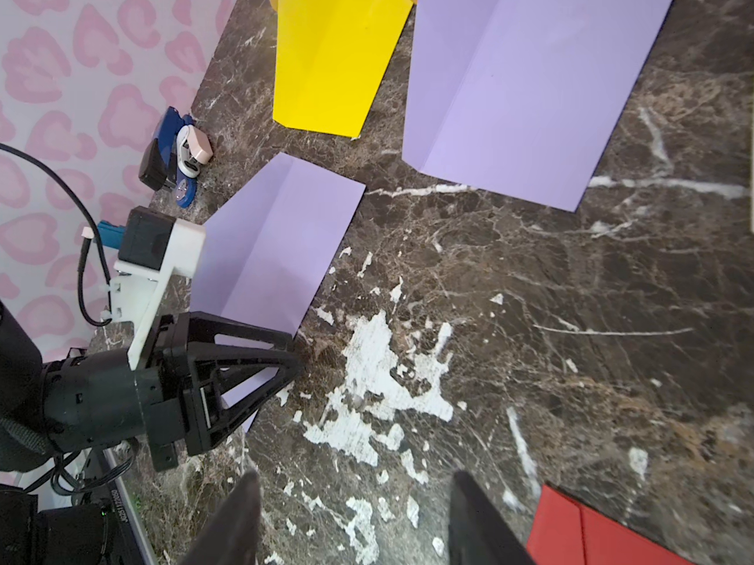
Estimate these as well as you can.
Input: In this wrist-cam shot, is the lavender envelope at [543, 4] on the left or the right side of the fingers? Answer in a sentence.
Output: In the photo, the lavender envelope at [543, 4] is found to the right of the gripper.
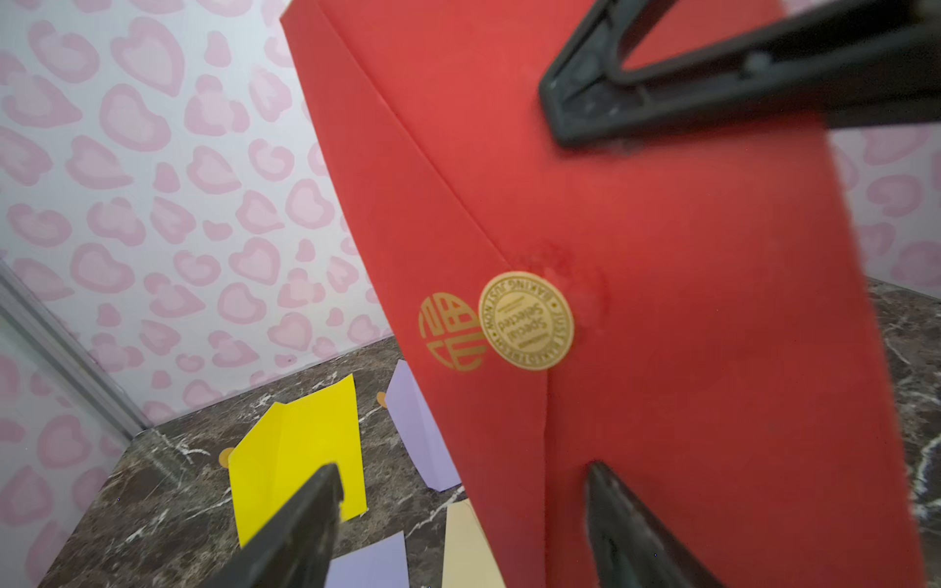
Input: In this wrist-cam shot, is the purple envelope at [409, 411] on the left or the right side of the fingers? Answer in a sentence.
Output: In the photo, the purple envelope at [409, 411] is found to the left of the gripper.
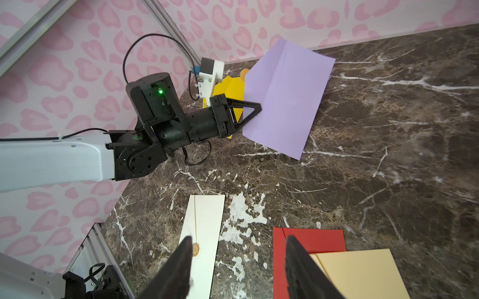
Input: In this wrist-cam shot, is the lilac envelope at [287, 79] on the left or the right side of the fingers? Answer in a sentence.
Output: In the photo, the lilac envelope at [287, 79] is found to the right of the gripper.
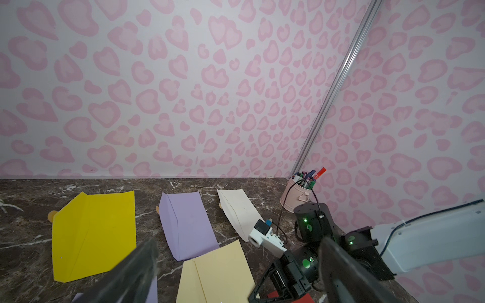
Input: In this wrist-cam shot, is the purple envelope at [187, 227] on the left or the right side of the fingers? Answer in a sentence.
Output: In the photo, the purple envelope at [187, 227] is found to the left of the gripper.
